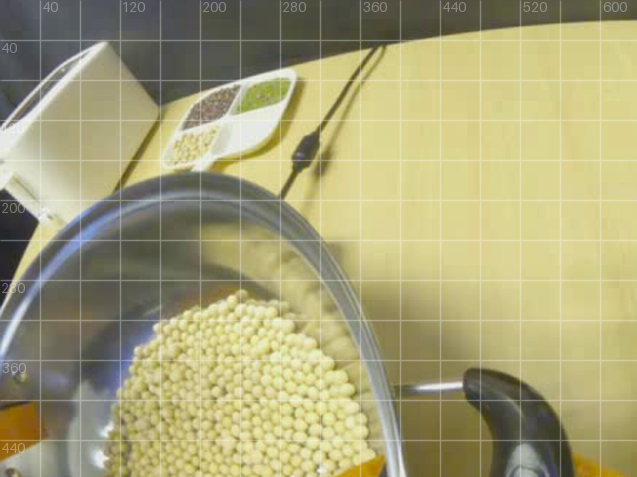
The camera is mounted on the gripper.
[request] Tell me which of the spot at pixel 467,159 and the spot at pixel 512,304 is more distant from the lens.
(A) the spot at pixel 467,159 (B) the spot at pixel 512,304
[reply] (A)
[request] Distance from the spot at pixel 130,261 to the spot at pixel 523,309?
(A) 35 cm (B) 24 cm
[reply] (B)
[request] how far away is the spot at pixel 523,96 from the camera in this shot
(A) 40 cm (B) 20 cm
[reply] (A)
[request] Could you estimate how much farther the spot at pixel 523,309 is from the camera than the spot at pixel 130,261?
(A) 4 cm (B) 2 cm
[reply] (A)
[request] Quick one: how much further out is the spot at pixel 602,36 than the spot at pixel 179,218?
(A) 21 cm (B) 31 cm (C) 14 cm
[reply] (A)
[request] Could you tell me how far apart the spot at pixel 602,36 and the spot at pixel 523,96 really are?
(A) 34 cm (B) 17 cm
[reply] (B)
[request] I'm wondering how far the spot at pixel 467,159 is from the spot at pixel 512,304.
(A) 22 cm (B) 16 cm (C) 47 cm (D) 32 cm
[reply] (B)
